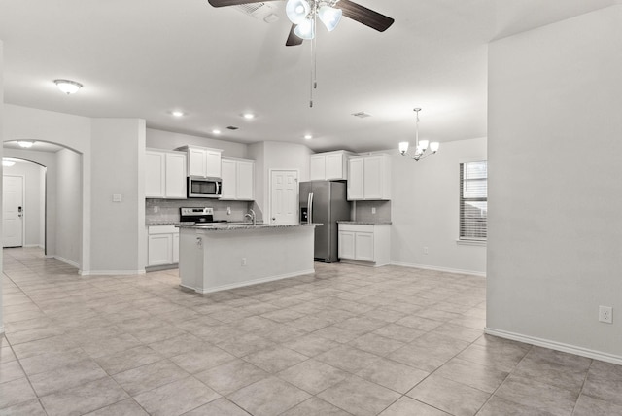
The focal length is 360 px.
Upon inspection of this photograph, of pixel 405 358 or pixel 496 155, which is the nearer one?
pixel 405 358

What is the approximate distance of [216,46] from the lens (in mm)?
3377

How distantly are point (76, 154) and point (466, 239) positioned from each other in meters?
7.57

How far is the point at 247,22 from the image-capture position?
2.97 meters

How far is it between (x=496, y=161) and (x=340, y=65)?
1.82 meters

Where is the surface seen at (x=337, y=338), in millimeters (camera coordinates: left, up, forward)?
(-236, -1156, 3178)

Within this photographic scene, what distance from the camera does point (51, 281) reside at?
18.4 ft

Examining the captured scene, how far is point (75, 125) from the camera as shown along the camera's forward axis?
5.91m

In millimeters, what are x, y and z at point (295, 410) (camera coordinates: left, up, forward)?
(85, -1146, 2033)

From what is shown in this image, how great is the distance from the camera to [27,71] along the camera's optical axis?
159 inches

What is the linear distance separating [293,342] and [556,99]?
2983 millimetres

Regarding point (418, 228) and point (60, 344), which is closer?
point (60, 344)

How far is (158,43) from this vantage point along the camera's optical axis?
10.9ft

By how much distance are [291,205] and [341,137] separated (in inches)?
77.7

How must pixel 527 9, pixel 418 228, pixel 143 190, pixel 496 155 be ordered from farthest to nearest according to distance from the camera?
pixel 418 228 → pixel 143 190 → pixel 496 155 → pixel 527 9

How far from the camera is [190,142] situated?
7.43m

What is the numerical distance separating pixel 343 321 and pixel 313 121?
3548 mm

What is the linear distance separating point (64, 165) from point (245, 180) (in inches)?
150

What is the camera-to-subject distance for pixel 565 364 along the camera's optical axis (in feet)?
8.70

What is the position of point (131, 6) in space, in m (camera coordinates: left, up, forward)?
(1.36, 1.53, 2.73)

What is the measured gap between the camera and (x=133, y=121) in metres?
6.12

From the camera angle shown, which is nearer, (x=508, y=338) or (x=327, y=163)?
(x=508, y=338)

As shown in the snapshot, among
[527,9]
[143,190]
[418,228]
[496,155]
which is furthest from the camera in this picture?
[418,228]
